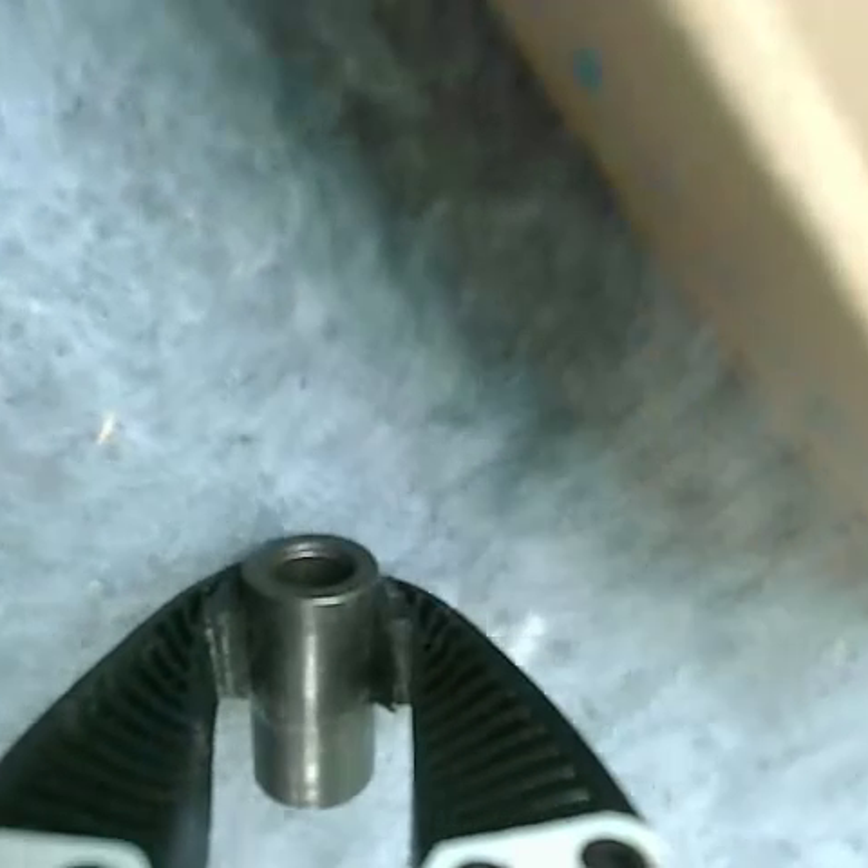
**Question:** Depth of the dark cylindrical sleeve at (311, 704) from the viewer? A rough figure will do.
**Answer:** Roughly 0.10 m from the viewpoint.

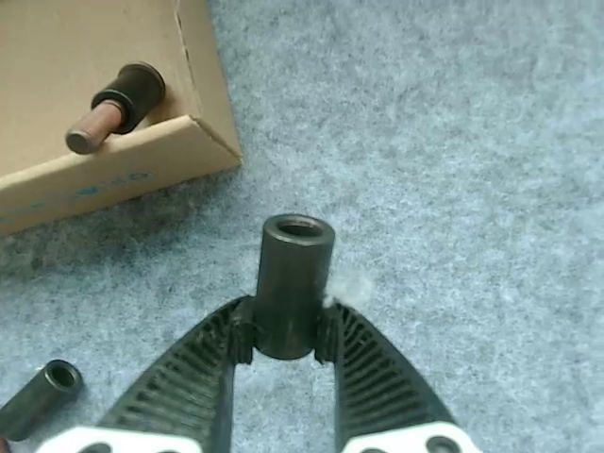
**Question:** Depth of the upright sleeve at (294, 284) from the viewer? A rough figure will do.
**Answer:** Roughly 0.11 m from the viewpoint.

